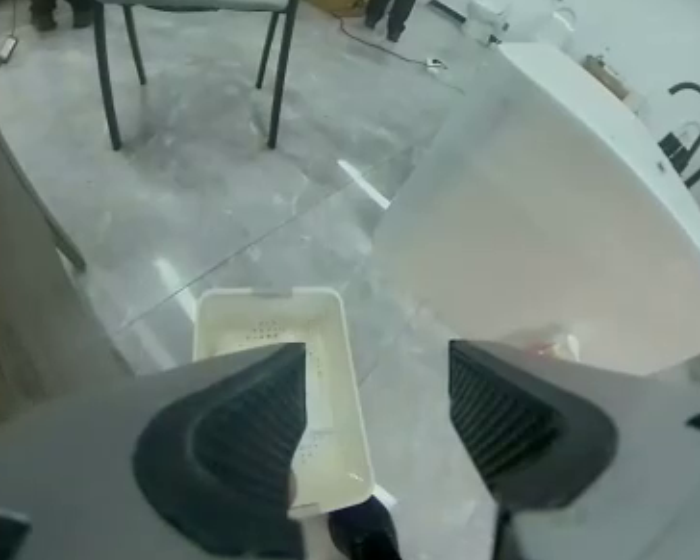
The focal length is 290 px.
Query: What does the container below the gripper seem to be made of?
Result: Plastic
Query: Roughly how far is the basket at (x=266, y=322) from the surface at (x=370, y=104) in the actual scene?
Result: They're about 1026 mm apart.
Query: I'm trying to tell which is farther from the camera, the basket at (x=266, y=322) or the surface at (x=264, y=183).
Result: I'd go with the surface at (x=264, y=183).
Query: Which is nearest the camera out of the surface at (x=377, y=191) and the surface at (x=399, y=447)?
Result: Going with the surface at (x=399, y=447).
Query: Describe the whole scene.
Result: A gripper with two dark ridged fingers is held open above a shiny grey floor, with a cream container below it. A chair with dark metal legs stands further back, and a large pale panel leans into view on the right. People's feet and legs can be seen at the top edge, along with cables on the floor.
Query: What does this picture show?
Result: It shows a view down past an open gripper toward a grey floor with a light-coloured container, a chair and people's feet in the background.
